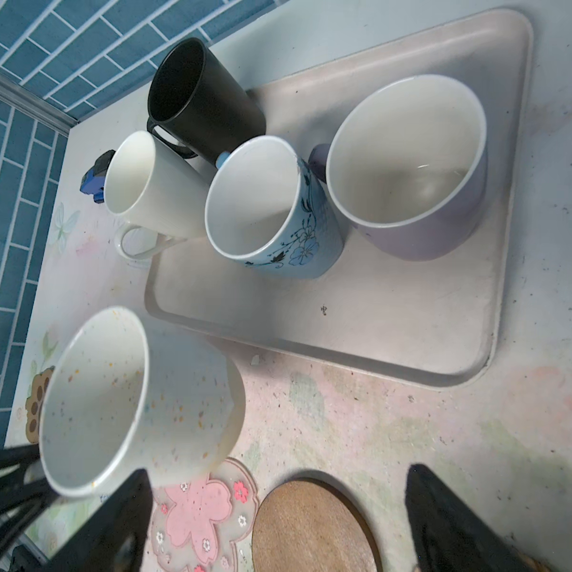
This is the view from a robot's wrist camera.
(1) pointing at the black mug at (198, 104): required horizontal and vertical move
[mm]
Solution: left: 67, up: 104
(2) Tell me which way, left or right, the TCP should go for the plain white cup at (144, 398).
Solution: left
(3) distance from camera to the plain white cup at (144, 398)? [mm] Leave out the unit.
Solution: 140
(4) Say how far the tool tip is from the light blue flower-print mug at (268, 215). [mm] Leave out the unit.
Solution: 228
(5) Estimate how far from the lens the black mug at (198, 104) is. [mm] Leave out the unit.
Solution: 297
